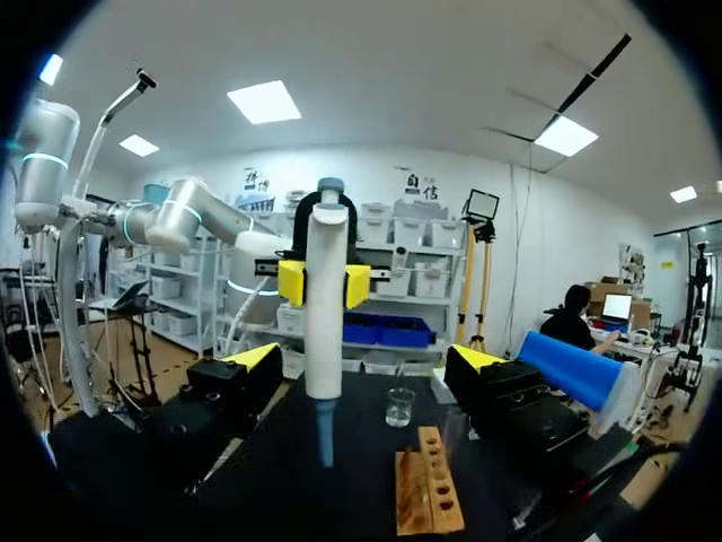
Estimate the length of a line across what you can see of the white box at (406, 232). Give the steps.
Actual size ~ 25.1 cm
Opposite edges: (394, 230), (423, 236)
Apparent size = sqrt((423 - 394)**2 + (236 - 230)**2) = 30 px
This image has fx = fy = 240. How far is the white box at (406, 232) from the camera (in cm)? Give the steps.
Distance = focal length * actual size / apparent size = 240 * 25.1 / 30 = 200.8 cm
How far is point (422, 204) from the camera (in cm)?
246.5
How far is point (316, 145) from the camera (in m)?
2.630
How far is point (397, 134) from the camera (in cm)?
232.0
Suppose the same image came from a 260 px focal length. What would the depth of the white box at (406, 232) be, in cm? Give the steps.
Distance = focal length * actual size / apparent size = 260 * 25.1 / 30 = 217.5 cm
